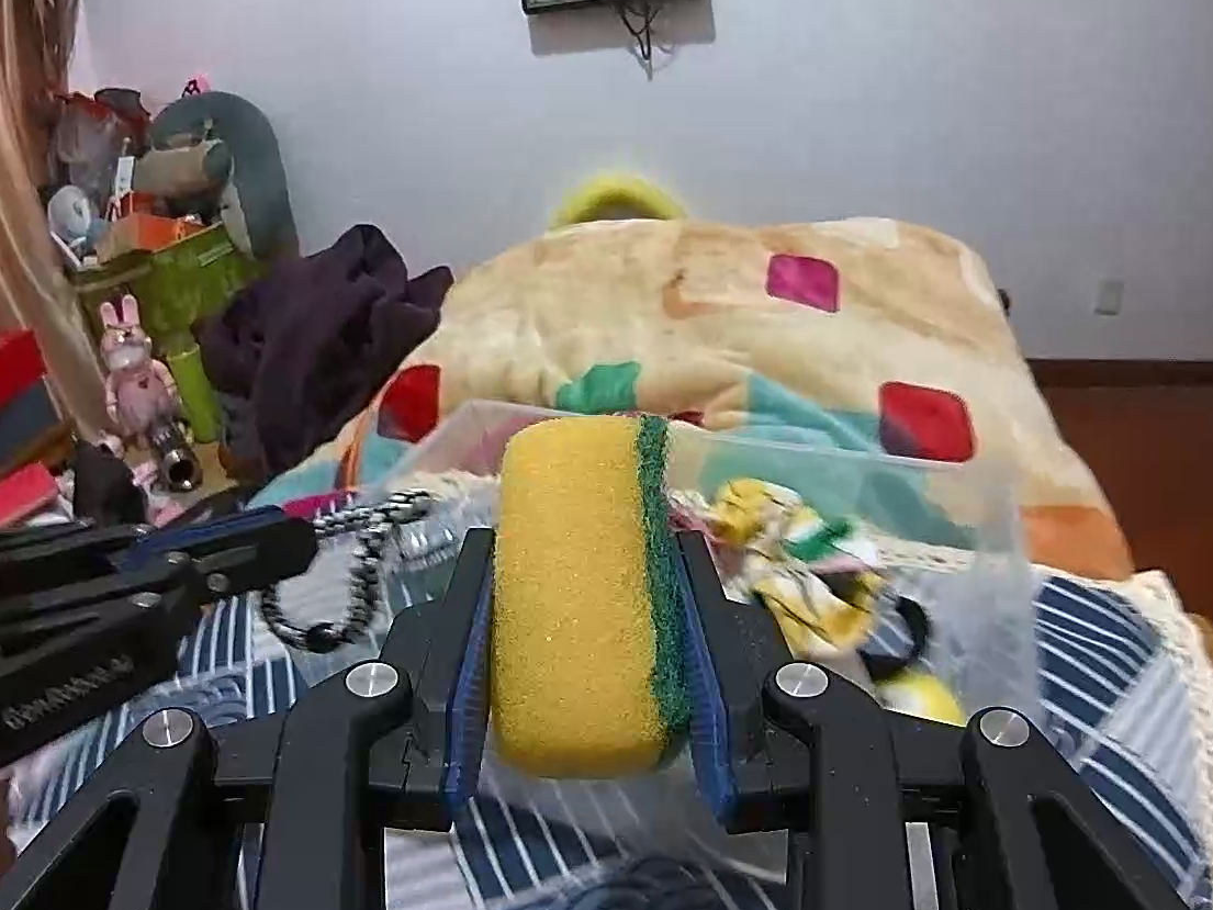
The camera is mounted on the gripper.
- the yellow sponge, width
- ~1.1 inches
